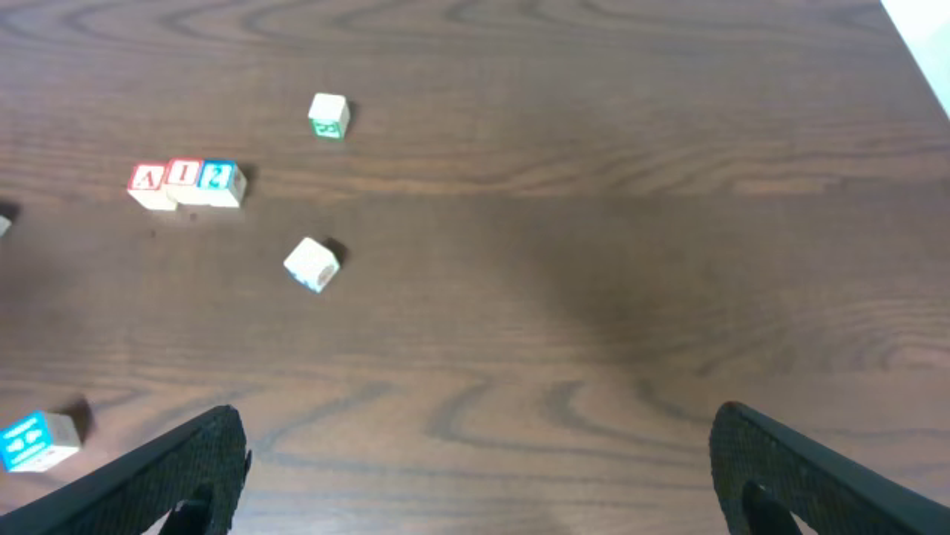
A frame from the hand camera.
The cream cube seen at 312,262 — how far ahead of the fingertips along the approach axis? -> 296 millimetres.
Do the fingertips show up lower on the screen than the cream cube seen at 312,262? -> Yes.
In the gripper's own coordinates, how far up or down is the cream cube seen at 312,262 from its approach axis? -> 94 millimetres down.
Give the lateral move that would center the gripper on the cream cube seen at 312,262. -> 135 millimetres left.
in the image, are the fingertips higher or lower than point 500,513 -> Higher.
